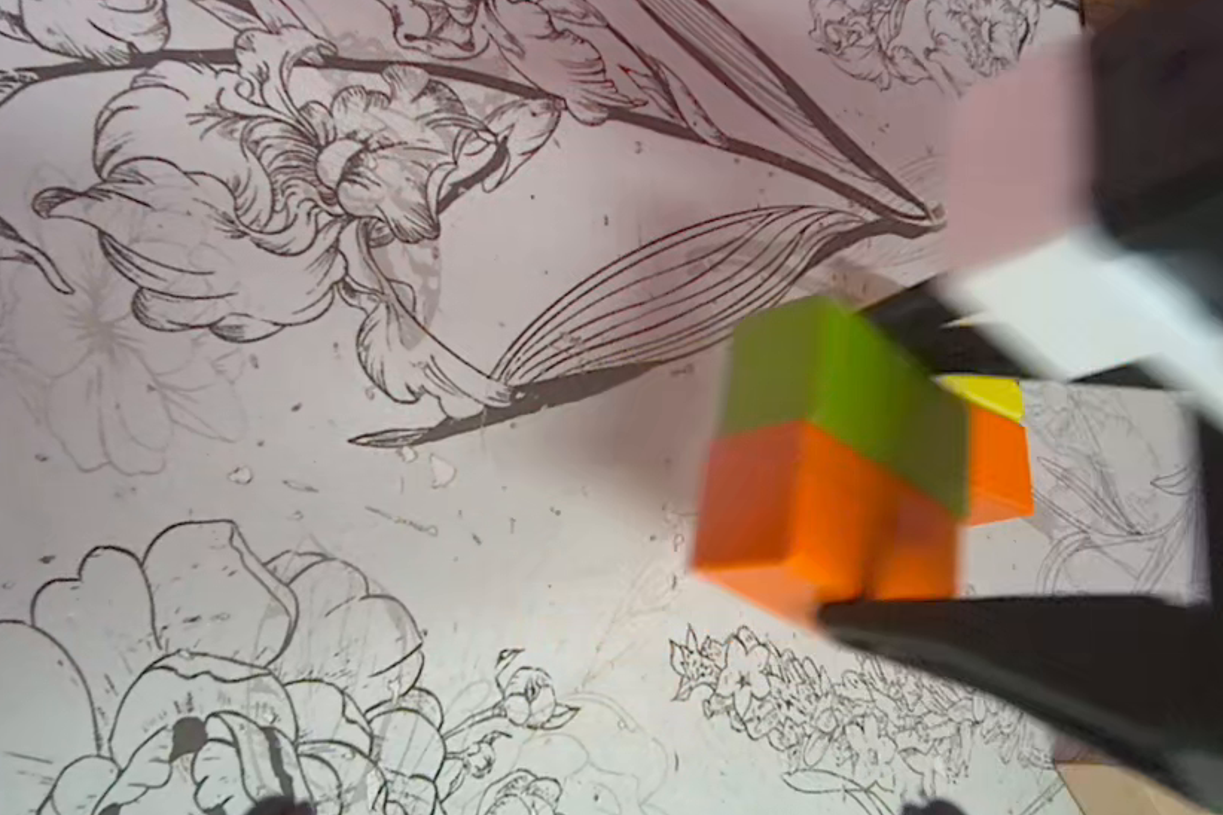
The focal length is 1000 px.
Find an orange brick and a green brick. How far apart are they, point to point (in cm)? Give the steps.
Orange brick: pixel (796, 497), depth ≈ 20.5 cm
Green brick: pixel (816, 366), depth ≈ 21.8 cm
Difference in the image plane ≈ 2.5 cm
Depth difference = 21.8 - 20.5 = 1.3 cm
Straight-line distance = √(difference in the image plane² + depth difference²) = √(2.5² + 1.3²) = 2.8 cm
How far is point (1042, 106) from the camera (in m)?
0.122
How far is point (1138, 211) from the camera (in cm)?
10.7
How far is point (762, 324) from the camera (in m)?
0.233
